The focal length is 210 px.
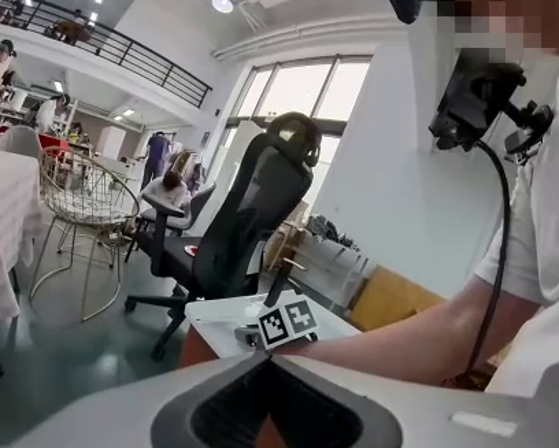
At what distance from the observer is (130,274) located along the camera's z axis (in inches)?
50.46

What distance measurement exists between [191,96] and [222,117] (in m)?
1.367

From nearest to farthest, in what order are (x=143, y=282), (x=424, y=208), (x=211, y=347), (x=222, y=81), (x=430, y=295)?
(x=211, y=347), (x=143, y=282), (x=430, y=295), (x=424, y=208), (x=222, y=81)

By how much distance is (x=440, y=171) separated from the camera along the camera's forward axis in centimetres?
246.5

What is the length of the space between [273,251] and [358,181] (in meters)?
1.679

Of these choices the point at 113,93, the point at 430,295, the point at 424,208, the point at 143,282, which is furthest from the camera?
the point at 113,93

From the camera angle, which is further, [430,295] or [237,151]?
[237,151]

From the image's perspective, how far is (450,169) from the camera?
94.38 inches

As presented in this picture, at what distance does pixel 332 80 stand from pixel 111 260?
4.992 meters

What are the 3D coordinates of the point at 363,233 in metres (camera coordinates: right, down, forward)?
(1.230, 0.121, 2.921)

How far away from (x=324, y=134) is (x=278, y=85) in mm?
2272

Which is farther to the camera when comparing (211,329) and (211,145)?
(211,145)

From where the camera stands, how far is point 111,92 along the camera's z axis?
4.093 metres

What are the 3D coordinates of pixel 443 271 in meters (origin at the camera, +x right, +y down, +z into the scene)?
(2.130, 0.552, 2.255)

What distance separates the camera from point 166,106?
16.197ft

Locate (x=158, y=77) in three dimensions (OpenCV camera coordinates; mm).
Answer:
(-3143, -4073, 4561)

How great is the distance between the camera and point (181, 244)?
1.020m

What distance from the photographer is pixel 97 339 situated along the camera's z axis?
64.3 cm

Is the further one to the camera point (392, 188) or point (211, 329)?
point (392, 188)

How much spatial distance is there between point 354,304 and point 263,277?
1.358m

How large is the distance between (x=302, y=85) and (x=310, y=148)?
469.4cm

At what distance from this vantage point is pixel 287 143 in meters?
0.704

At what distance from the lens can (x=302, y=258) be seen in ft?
10.271
